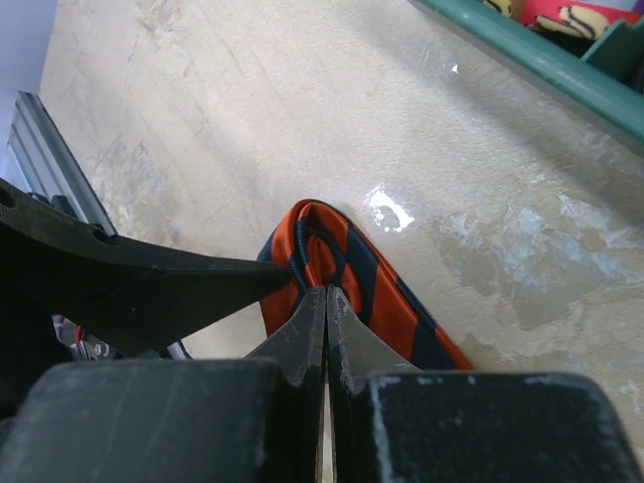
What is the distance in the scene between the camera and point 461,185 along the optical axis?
0.531 ft

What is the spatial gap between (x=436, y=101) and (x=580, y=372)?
118 mm

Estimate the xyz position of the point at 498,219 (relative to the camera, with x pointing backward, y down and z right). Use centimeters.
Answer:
(-15.3, -1.1, 6.5)

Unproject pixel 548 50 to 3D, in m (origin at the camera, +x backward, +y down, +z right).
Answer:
(-0.067, -0.034, 0.038)

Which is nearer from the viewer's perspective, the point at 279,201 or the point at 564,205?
the point at 564,205

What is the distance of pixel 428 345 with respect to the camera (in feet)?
0.539

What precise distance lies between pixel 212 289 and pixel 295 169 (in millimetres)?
88

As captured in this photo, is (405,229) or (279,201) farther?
(279,201)

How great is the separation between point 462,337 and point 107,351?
28.6cm

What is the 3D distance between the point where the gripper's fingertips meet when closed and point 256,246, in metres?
0.100

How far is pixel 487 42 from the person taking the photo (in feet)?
0.243

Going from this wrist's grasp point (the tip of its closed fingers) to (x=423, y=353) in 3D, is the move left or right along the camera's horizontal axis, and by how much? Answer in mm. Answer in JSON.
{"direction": "right", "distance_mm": 40}

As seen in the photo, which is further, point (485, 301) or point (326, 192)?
point (326, 192)

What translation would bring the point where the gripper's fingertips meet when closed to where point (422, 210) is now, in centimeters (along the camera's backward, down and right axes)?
(-2.3, -3.4, 4.1)

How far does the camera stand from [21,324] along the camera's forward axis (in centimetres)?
10.9

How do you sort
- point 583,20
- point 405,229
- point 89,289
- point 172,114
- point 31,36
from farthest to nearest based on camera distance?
1. point 31,36
2. point 172,114
3. point 405,229
4. point 89,289
5. point 583,20

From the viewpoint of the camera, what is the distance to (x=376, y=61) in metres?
0.185

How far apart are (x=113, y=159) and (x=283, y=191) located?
0.218m

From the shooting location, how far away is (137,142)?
0.325m

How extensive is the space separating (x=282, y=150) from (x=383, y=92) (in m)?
0.068

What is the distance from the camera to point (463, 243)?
0.531 feet

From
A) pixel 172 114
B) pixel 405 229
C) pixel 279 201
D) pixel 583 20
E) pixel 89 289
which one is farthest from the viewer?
pixel 172 114

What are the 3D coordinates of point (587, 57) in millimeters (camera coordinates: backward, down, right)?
(-69, -33, 45)

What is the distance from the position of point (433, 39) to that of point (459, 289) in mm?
107

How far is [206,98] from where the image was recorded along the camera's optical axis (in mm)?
266

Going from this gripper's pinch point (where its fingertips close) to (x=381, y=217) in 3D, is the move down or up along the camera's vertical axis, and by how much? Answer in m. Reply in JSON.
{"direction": "up", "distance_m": 0.032}

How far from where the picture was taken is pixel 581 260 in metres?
0.136
